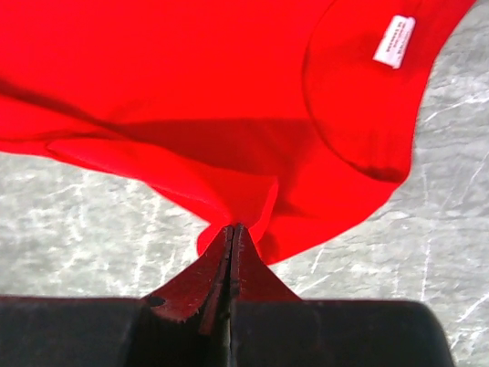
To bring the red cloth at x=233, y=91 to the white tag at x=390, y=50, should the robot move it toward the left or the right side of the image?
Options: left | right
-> right
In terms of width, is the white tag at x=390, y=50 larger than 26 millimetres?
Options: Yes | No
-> No
